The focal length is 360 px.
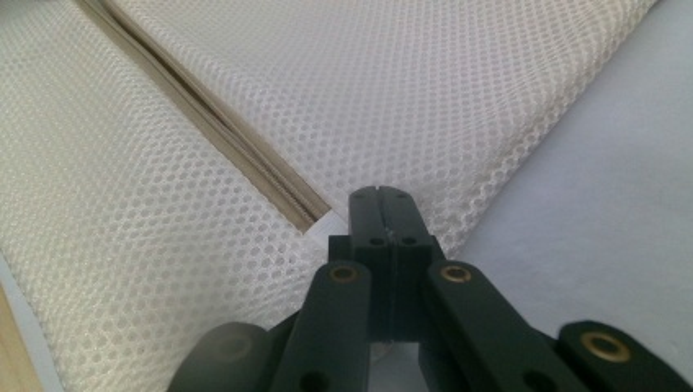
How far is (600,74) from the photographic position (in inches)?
4.46

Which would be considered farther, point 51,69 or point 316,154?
point 51,69

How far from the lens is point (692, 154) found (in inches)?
4.49

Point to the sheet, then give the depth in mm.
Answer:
(597, 196), 115 mm

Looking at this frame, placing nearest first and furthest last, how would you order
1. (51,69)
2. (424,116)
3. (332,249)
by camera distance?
(332,249), (424,116), (51,69)

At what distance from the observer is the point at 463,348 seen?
51mm

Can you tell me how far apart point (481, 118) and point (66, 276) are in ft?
0.414

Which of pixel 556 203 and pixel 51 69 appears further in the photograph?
pixel 51 69

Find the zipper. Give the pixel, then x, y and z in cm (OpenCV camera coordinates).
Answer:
(247,155), at (-3.1, -1.3, 11.4)

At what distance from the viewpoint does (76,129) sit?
5.56 inches

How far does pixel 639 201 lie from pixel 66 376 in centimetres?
16.1

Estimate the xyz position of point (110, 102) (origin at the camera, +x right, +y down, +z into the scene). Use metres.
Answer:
(-0.100, -0.040, 0.149)

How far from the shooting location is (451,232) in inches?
3.49

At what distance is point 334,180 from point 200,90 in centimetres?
7.9

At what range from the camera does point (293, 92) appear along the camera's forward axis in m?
0.132

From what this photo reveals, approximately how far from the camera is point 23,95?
0.168m

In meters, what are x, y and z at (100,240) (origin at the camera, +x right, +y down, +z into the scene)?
(-0.069, 0.013, 0.100)

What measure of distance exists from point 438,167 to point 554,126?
37 millimetres

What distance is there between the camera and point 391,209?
0.083 meters
